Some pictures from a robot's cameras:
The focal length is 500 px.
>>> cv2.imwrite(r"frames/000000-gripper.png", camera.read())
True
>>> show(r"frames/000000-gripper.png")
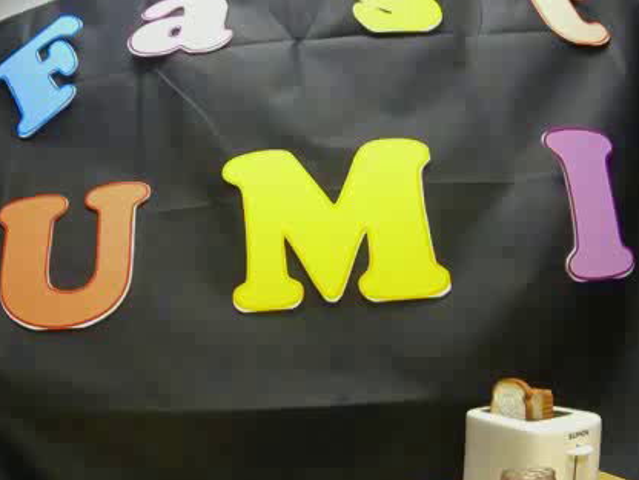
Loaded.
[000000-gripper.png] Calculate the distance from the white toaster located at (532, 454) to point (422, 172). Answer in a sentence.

The distance from the white toaster located at (532, 454) to point (422, 172) is 50.2 cm.

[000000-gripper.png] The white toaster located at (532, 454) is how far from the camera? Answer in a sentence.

In camera coordinates, the white toaster located at (532, 454) has a depth of 47.7 cm.

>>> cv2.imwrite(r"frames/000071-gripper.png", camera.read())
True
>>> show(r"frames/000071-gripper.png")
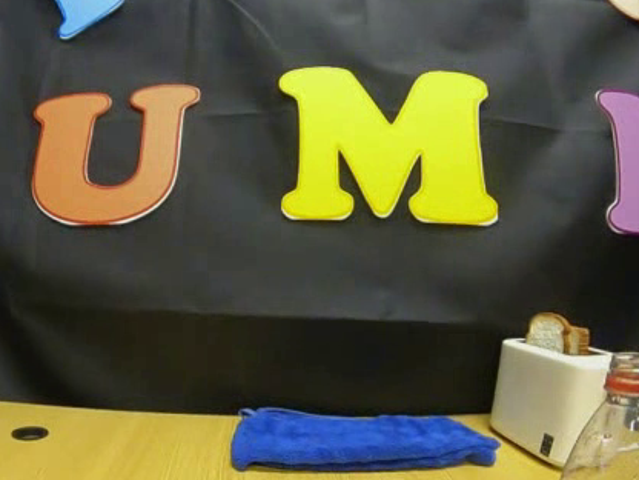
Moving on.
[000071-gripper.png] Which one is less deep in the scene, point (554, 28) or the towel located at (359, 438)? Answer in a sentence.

Of the towel located at (359, 438) and point (554, 28), the one nearer the lens is the towel located at (359, 438).

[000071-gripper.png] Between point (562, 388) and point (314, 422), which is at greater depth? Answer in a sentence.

Between point (562, 388) and point (314, 422), the one lying at greater depth is point (314, 422).

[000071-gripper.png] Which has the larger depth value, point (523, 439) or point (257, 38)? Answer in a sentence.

Between point (523, 439) and point (257, 38), the greater distance from the camera belongs to point (257, 38).

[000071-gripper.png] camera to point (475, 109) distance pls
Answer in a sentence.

The distance from the camera to point (475, 109) is 76.6 cm.

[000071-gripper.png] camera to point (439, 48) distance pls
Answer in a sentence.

The depth of point (439, 48) is 79.1 cm.

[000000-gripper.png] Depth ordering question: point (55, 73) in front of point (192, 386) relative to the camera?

nope

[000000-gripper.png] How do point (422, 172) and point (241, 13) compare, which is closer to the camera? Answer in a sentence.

Between point (422, 172) and point (241, 13), the one more in the foreground is point (422, 172).

